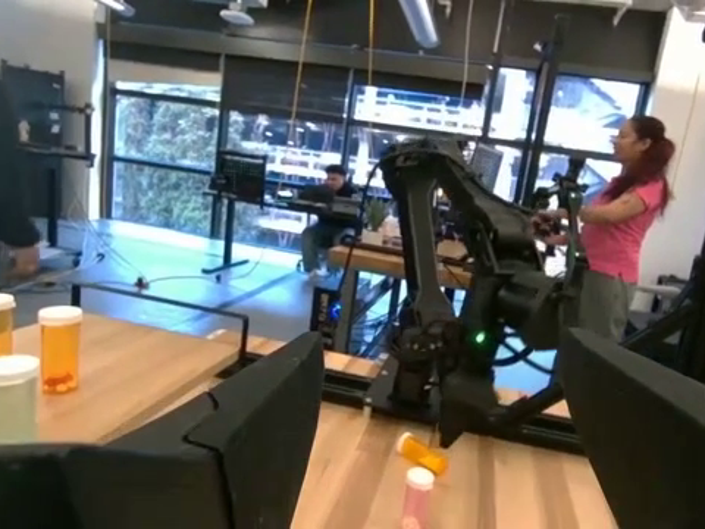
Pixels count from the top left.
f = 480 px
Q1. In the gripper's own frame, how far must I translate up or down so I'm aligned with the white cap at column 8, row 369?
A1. 3.3 inches down.

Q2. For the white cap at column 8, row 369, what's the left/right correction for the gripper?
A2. 8.8 inches to the left.

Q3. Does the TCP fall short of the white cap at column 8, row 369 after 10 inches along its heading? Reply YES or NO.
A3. NO.

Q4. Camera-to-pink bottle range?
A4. 18.1 inches.

